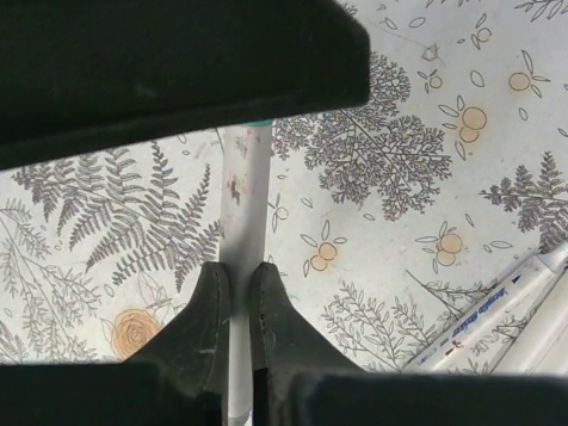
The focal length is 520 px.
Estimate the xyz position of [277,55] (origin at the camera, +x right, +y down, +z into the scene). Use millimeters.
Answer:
(-1, -24, 78)

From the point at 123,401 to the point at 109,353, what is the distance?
31.9cm

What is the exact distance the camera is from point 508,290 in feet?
0.79

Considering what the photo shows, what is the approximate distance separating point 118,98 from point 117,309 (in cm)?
26.9

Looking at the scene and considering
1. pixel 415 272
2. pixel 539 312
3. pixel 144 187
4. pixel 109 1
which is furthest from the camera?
pixel 144 187

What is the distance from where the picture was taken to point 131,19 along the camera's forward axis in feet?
0.23

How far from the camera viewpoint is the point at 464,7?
0.24 metres

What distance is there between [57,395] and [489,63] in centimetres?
24.8

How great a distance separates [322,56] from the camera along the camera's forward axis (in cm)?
8.0

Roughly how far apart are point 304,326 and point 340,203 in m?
0.18

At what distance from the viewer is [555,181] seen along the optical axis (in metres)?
0.24

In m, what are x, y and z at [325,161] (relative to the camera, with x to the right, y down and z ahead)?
(0.021, -0.026, 0.268)

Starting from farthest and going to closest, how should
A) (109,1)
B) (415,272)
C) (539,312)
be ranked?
(415,272), (539,312), (109,1)

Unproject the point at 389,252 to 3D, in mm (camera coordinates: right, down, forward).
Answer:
(52, 20, 264)

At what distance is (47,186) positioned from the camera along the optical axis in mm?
323

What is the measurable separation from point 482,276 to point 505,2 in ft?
0.41

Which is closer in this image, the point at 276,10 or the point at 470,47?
the point at 276,10

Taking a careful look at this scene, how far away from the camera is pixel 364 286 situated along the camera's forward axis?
0.27 meters

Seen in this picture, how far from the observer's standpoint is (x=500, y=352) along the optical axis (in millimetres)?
253

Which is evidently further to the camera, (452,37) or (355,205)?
(355,205)

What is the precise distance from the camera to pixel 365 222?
266 millimetres

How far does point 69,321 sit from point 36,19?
0.30 meters
